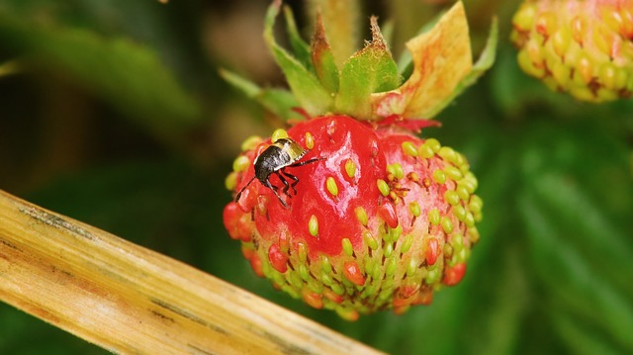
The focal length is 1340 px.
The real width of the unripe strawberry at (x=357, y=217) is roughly 0.013 m.
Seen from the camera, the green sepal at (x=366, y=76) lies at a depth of 0.071 m.
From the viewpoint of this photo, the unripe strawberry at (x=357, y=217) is 0.068 m away.
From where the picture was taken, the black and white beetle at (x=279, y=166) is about 0.067 m away.
